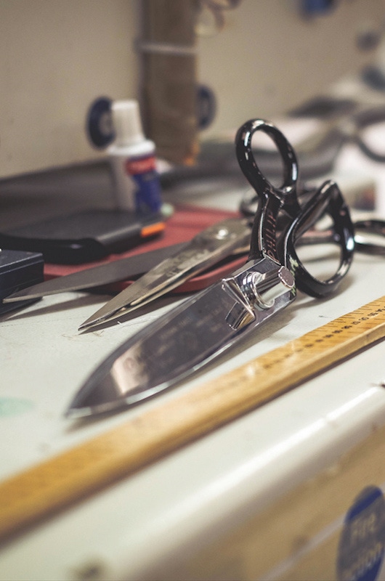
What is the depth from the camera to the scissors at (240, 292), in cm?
34.8
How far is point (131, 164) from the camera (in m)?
0.581
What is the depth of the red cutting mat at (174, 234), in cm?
53.9
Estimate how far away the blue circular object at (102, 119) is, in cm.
62.4
